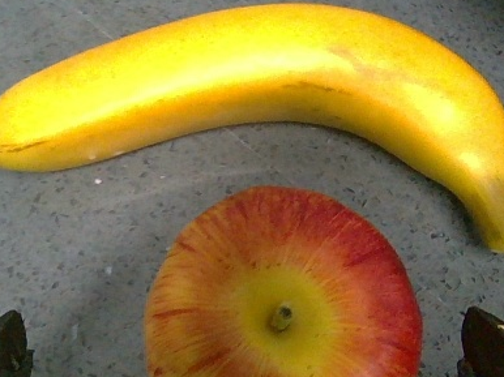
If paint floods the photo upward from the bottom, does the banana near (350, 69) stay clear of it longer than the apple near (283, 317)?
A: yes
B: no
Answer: A
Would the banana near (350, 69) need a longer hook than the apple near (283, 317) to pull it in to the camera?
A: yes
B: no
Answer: A
